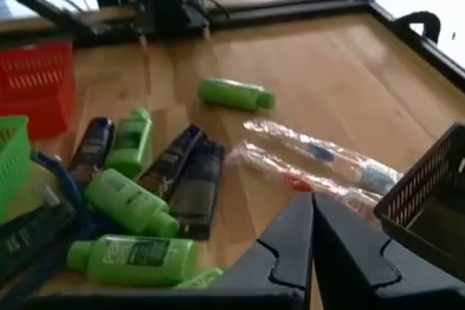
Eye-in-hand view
how far ahead along the gripper direction is the bright green little bottle at (128, 157)
A) 0.180 m
B) 0.260 m
C) 0.375 m
D) 0.542 m
Answer: B
Does the bright green little bottle at (128, 157) appear on the left or right relative to the tool tip?
A) right
B) left
Answer: B
